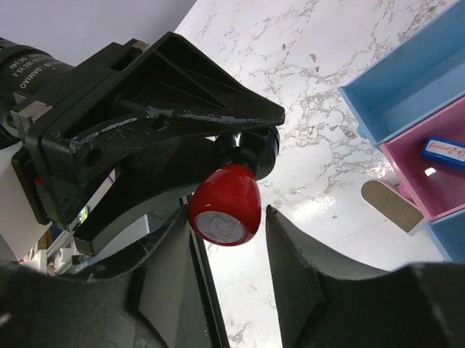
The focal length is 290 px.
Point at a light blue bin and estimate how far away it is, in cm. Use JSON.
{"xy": [418, 79], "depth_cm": 30.0}
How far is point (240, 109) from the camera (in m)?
0.155
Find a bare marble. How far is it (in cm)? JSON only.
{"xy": [293, 50], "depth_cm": 42.6}
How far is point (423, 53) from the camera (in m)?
0.270
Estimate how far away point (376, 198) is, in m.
0.280
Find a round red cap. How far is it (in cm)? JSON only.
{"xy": [225, 206], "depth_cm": 12.6}
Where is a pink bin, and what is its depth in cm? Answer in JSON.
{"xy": [437, 191], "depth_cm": 27.2}
